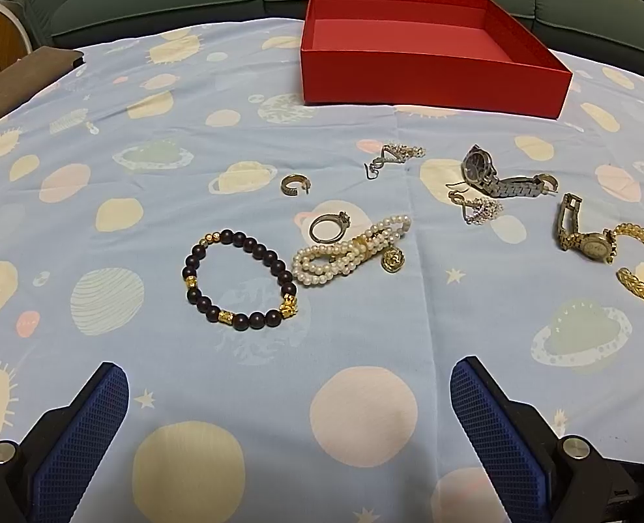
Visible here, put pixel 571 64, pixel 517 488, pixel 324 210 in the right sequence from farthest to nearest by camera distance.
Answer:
pixel 571 64 > pixel 324 210 > pixel 517 488

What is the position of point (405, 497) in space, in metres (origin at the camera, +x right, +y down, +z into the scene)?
(0.036, 0.096, 0.143)

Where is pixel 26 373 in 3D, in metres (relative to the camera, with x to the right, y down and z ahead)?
(-0.162, 0.064, 0.174)

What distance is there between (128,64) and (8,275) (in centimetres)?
32.2

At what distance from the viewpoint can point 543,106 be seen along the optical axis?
1.005 feet

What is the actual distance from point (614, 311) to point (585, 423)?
0.074m

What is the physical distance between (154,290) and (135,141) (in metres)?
0.164

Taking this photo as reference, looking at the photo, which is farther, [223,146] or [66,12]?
[66,12]

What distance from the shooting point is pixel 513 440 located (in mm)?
77

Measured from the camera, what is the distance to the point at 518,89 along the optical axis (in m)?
0.296

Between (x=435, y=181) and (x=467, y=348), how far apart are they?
122 millimetres

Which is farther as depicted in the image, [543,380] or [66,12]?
[66,12]

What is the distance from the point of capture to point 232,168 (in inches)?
10.78

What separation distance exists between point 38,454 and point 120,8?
1217mm

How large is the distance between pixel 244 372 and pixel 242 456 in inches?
1.59

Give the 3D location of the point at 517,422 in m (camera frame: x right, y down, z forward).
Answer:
(0.046, 0.037, 0.081)

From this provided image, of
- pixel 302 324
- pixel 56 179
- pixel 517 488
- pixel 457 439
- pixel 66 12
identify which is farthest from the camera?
pixel 66 12

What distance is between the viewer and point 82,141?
31.2 cm

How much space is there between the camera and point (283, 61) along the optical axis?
15.08 inches

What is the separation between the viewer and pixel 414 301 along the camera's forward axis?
0.203 m

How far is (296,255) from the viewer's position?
0.215m

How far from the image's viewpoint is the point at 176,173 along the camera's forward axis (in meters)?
0.273

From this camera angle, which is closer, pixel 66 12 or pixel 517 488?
pixel 517 488
